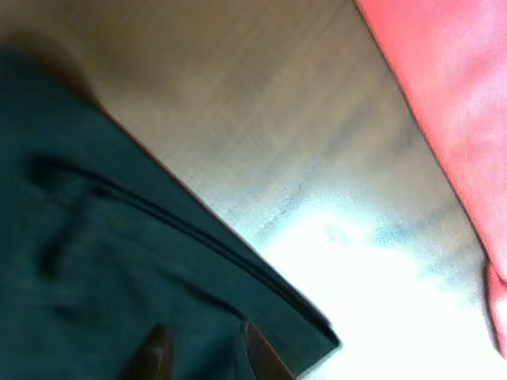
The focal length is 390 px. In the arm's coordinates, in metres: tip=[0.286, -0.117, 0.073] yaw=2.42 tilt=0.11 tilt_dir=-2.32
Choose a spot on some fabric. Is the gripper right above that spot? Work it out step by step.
Fabric: pixel (485, 55)
Where the gripper would land: (201, 231)
Error right in the image ≈ 0.106 m
Error up in the image ≈ 0.075 m
Image right, in the arm's axes = (cos(yaw), sin(yaw)) = (cos(2.42), sin(2.42)) = (-0.751, 0.661)
Image up, in the arm's axes = (-sin(yaw), cos(yaw)) = (-0.661, -0.751)
Move = error right · image right + error up · image up = 0.106 · (-0.751, 0.661) + 0.075 · (-0.661, -0.751) = (-0.129, 0.014) m
Goal = tip + move = (0.286, -0.117) + (-0.129, 0.014) = (0.157, -0.103) m
Distance to move = √((-0.129)² + 0.014²) = 0.130 m
Lined up (within 0.02 m)? 0.130 ≥ 0.02, so no
